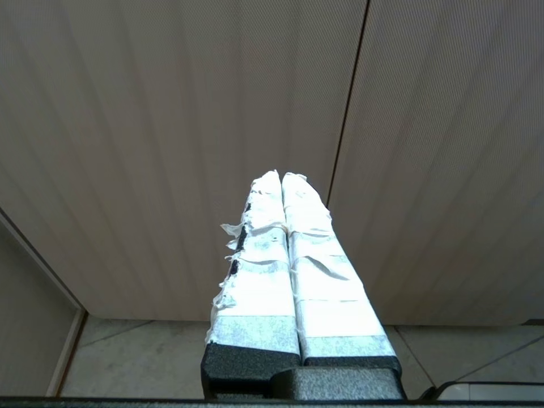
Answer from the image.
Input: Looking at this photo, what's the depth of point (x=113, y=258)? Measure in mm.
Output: 544 millimetres
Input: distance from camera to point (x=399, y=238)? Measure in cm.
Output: 50.5 centimetres
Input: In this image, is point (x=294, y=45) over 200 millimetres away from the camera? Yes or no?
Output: yes
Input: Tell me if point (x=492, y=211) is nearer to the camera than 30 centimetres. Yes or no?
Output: no
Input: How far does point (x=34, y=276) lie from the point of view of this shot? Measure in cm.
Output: 60.2 centimetres
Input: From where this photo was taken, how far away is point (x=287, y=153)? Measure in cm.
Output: 38.6 centimetres
